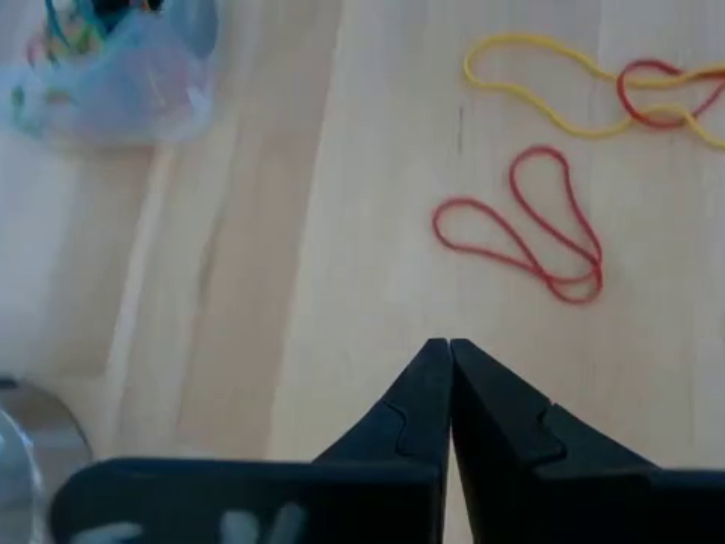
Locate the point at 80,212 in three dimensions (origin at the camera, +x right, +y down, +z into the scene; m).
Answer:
(-0.157, -0.033, 0.281)

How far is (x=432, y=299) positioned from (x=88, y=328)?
182mm

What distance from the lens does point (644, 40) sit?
0.787ft

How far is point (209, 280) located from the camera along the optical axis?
25.7cm

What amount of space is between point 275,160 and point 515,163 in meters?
0.125

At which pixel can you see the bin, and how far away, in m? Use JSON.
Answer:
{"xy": [97, 68], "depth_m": 0.210}

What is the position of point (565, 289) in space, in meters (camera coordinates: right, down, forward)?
(0.094, 0.008, 0.221)

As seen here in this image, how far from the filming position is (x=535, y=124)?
24.1 centimetres

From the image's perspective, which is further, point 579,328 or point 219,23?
point 219,23

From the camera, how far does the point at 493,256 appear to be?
0.230m

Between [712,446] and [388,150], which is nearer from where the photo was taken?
[712,446]

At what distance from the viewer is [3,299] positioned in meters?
0.278

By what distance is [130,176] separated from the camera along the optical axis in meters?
0.280

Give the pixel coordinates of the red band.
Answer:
(547, 228)

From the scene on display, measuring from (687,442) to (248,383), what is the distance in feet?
0.651

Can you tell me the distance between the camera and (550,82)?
0.245 metres

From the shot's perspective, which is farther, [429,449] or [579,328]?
[579,328]

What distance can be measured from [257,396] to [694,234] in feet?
0.715

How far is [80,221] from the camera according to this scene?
280 mm
